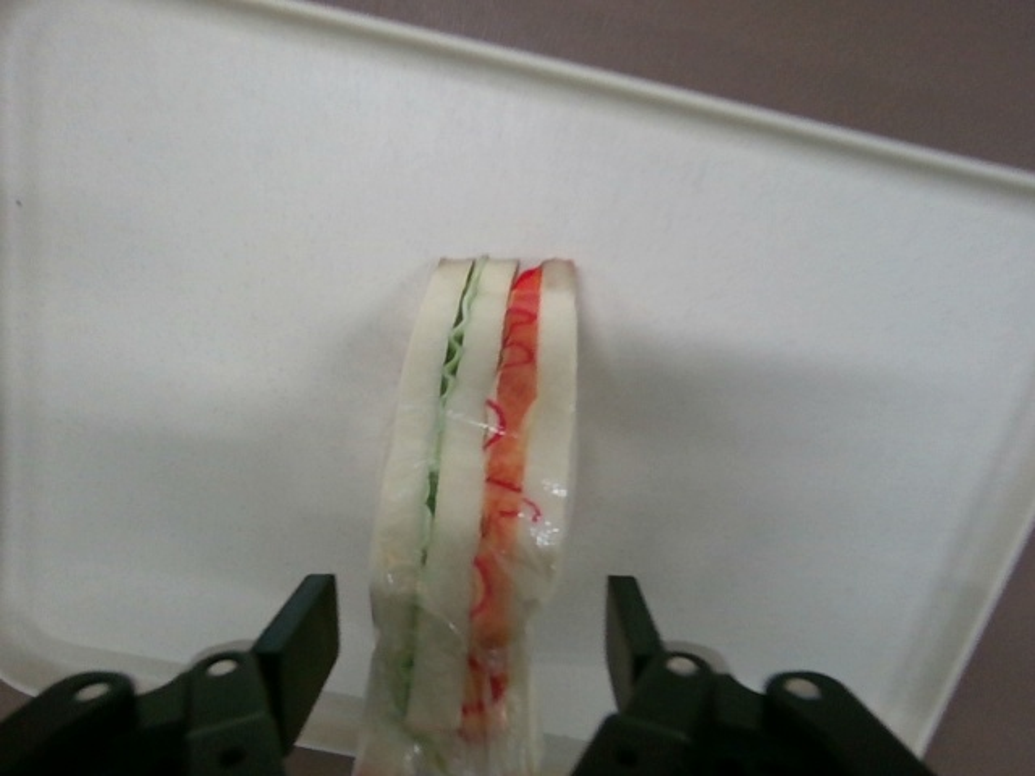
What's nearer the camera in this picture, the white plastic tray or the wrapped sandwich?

The wrapped sandwich is nearer the lens.

